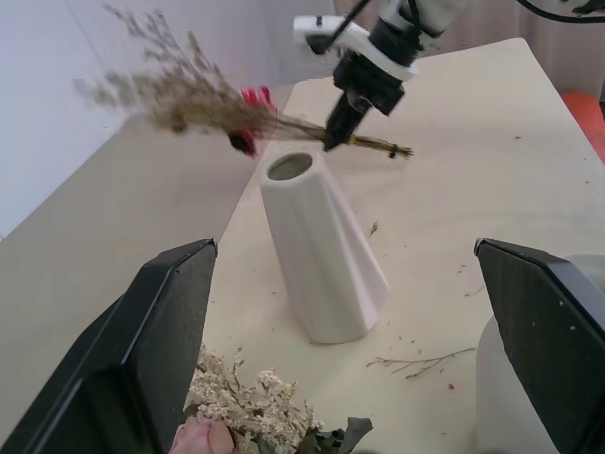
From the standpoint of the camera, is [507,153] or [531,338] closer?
[531,338]

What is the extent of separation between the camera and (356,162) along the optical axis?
1.607 feet

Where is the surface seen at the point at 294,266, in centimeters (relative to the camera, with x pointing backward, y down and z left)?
(-26.8, 2.7, 0.5)

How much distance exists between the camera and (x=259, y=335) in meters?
0.337

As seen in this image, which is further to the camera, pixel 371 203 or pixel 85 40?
pixel 85 40

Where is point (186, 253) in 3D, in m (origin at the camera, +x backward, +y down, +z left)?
(-0.088, 0.006, 0.026)

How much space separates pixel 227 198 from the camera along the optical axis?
1.694 feet

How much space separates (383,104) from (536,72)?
31.3 centimetres

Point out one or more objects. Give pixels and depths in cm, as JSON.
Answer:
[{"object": "lifted twig bouquet", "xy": [186, 92], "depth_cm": 34.8}, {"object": "tall vase", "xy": [323, 251], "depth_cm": 25.8}]

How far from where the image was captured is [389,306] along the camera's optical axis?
32.2cm

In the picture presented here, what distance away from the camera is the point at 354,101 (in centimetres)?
38.5

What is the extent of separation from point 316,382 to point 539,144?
13.71 inches

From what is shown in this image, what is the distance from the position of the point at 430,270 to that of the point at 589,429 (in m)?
0.280

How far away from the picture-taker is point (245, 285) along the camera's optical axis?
38.6cm

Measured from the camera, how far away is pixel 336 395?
27.9 cm

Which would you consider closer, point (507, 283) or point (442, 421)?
point (507, 283)

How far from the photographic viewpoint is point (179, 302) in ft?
0.254

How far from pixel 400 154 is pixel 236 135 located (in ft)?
0.667
